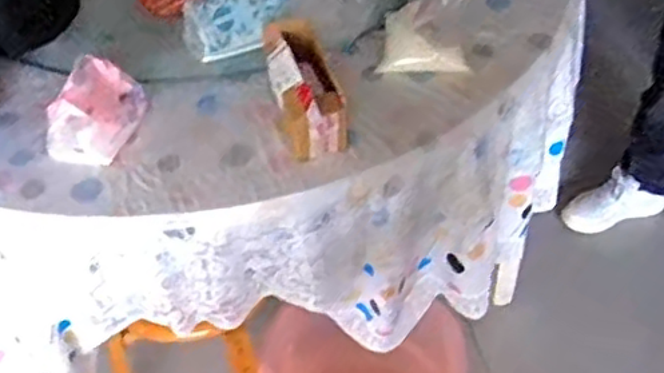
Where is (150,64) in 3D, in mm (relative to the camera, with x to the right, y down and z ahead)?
(-254, -170, 1108)

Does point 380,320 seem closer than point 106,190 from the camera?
No

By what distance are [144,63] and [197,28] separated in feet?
0.357

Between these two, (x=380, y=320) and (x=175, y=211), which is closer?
(x=175, y=211)

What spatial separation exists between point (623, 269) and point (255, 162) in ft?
3.596

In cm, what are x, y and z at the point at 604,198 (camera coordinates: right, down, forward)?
(61.6, 2.7, 179.2)

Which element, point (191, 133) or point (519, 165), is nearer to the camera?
point (191, 133)

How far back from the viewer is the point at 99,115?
0.953 m

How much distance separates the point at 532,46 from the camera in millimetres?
1091

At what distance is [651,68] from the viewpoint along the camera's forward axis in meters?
1.662

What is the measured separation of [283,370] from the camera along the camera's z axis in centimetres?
145.6

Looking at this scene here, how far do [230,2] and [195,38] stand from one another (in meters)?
0.067

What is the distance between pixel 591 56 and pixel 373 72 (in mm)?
797

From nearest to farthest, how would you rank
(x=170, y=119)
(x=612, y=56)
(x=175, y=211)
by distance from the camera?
(x=175, y=211) < (x=170, y=119) < (x=612, y=56)

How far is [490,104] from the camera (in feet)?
3.425

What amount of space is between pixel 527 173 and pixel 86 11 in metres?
0.690

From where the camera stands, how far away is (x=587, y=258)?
5.823ft

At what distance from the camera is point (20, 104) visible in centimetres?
106.5

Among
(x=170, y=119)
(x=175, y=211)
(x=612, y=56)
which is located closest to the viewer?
(x=175, y=211)

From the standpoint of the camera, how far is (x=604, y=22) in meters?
1.581

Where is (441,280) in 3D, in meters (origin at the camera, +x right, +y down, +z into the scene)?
(0.179, 0.153, 1.293)

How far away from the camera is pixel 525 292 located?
1.808 metres

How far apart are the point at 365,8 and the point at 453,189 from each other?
272mm
